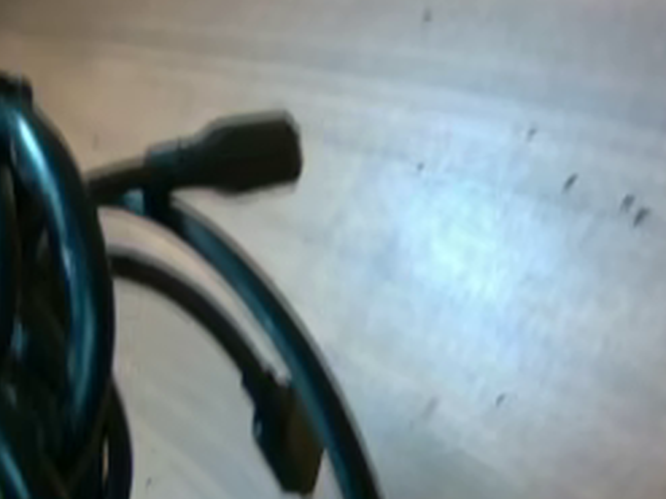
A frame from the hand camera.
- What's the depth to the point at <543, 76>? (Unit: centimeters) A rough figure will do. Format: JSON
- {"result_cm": 43}
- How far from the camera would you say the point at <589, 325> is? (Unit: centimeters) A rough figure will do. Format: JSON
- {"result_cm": 37}
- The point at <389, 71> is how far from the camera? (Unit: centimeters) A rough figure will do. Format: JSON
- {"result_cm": 48}
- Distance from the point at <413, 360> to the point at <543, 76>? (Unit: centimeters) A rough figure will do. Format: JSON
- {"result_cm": 14}
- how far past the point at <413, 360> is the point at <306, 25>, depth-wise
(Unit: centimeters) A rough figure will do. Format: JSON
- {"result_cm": 13}
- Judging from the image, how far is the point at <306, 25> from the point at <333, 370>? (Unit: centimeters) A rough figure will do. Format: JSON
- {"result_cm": 22}
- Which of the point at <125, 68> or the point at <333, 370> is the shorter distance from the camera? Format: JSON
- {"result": "point at <333, 370>"}
